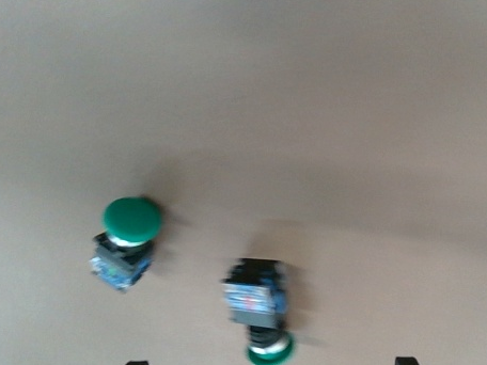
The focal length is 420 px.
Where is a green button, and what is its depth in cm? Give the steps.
Location: (132, 220)
Edge pixels: (104, 220), (160, 220)
Size in pixels = 160 - 104 = 56 px
True size ≈ 3.7 cm
Distance from the camera = focal length × true size / size in pixels = 420 × 3.7 / 56 = 27.8 cm
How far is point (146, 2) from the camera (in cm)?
21.8
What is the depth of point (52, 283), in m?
0.407
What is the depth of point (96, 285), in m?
0.382
